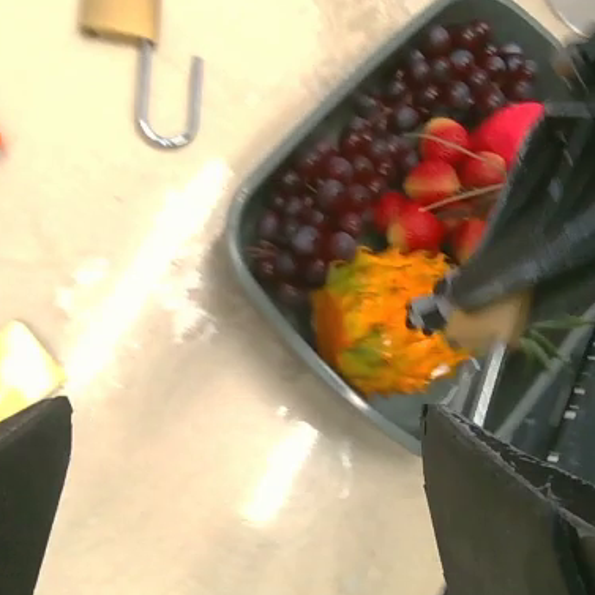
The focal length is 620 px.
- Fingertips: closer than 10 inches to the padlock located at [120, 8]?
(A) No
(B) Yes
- A
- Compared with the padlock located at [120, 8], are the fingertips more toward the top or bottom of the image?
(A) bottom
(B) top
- A
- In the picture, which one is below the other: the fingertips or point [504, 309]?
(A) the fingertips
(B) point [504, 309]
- A
